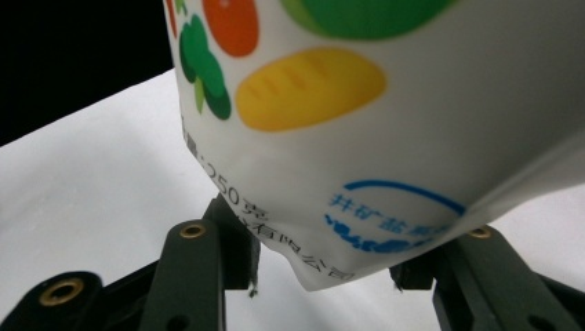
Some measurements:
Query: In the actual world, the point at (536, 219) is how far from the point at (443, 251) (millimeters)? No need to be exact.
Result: 118 millimeters
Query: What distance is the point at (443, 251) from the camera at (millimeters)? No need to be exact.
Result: 66 millimeters
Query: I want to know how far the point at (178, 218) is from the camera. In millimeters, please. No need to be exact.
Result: 185 millimeters
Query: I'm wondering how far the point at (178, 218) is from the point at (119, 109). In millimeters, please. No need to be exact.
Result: 182 millimeters
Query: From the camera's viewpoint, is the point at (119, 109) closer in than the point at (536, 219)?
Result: no
